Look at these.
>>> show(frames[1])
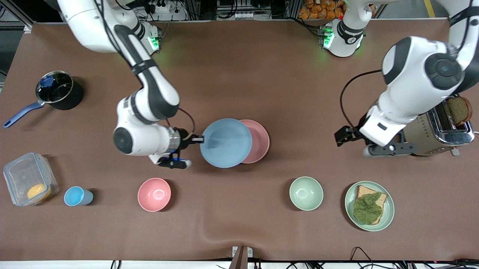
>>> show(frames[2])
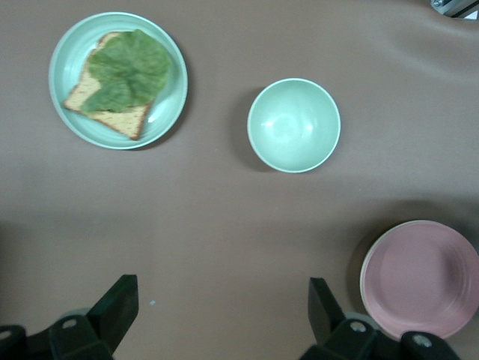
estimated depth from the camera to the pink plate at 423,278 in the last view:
48.5 cm
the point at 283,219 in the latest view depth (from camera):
48.1 cm
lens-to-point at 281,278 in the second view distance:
48.8 cm
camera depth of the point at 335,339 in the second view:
10.0 cm
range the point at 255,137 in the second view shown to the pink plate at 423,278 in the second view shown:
37.0 cm
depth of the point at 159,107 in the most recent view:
45.2 cm
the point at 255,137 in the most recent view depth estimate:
43.2 cm
